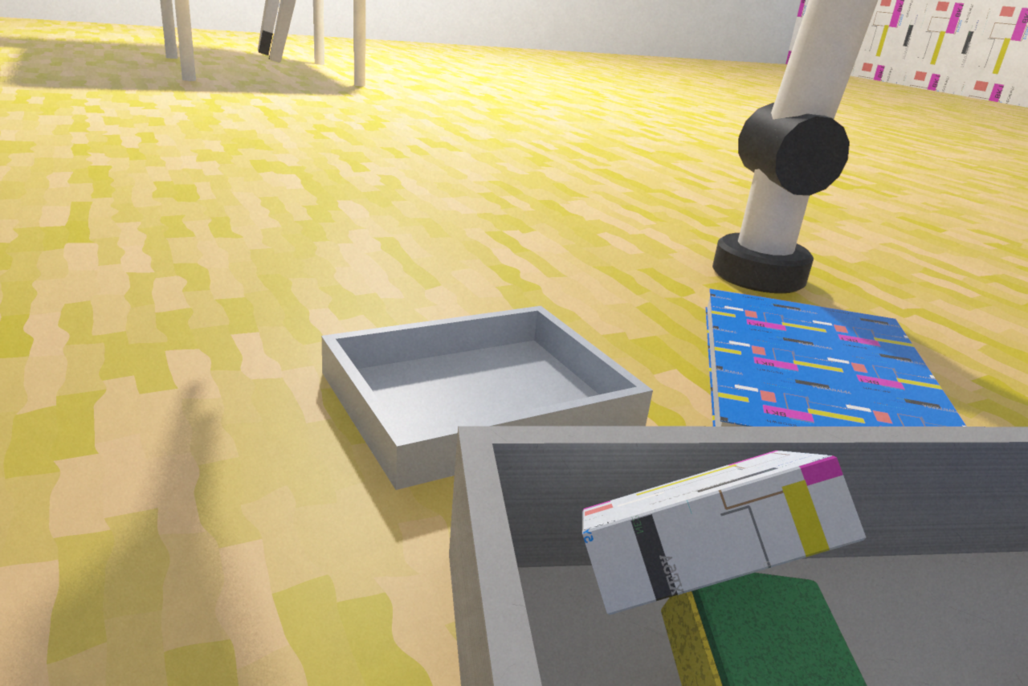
(1) Is point (x=16, y=187) less than 14 in from the camera? Return a boolean.
Solution: false
(2) Say the depth of the box seen at (x=718, y=527).
Solution: 9.4 in
(3) Is point (x=37, y=432) farther from the camera than the book seen at (x=815, y=368), or is it the other way around?
Solution: the book seen at (x=815, y=368)
